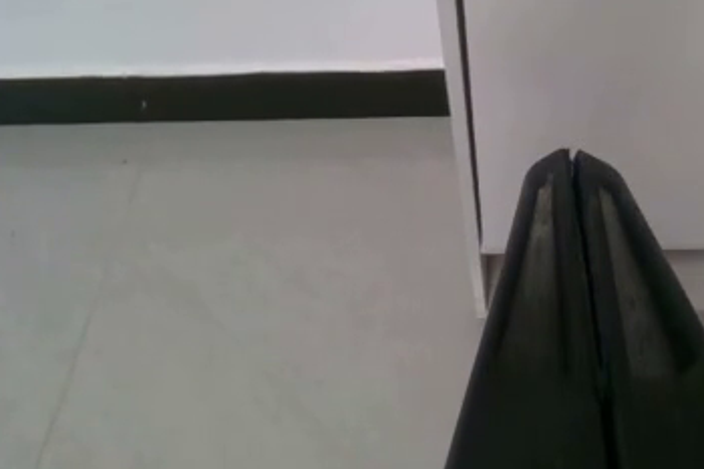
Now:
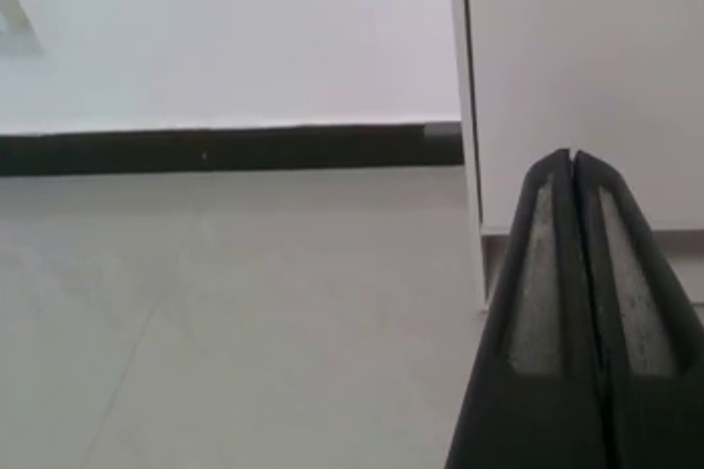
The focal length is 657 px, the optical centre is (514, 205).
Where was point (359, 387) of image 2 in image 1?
[334, 417]
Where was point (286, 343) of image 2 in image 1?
[248, 357]
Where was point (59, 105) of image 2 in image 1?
out of view
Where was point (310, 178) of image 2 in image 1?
[274, 134]
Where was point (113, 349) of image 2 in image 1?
[44, 362]
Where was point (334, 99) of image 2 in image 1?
[296, 42]
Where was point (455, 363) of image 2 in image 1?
[448, 387]
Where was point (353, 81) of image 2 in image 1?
[318, 21]
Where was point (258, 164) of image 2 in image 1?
[210, 115]
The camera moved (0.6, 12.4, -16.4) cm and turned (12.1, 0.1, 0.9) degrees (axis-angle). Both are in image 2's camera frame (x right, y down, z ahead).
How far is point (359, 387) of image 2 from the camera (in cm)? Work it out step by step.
Same point in image 1: (334, 417)
Lens distortion: small
Corrected for the turn = (334, 417) rotated by (-12.1, -0.1, -0.9) degrees = (320, 587)
Disparity in y = 587 - 387 = 200 px
Pixels from centre = 587 - 205 = 382 px
Depth = (focal length * move down - pixels from centre * move ahead) / disparity = (657 * 12.4 - 382 * (-16.4)) / 200 = (8146.8 - (-6264.8)) / 200 = 14411.6 / 200 = 72.1 cm
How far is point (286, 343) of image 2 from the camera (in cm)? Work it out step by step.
Same point in image 1: (248, 357)
Lens distortion: small
Corrected for the turn = (248, 357) rotated by (-12.1, -0.1, -0.9) degrees = (230, 518)
Disparity in y = 518 - 343 = 175 px
Pixels from centre = 518 - 205 = 313 px
Depth = (focal length * move down - pixels from centre * move ahead) / disparity = (657 * 12.4 - 313 * (-16.4)) / 175 = (8146.8 - (-5133.2)) / 175 = 13280 / 175 = 75.9 cm
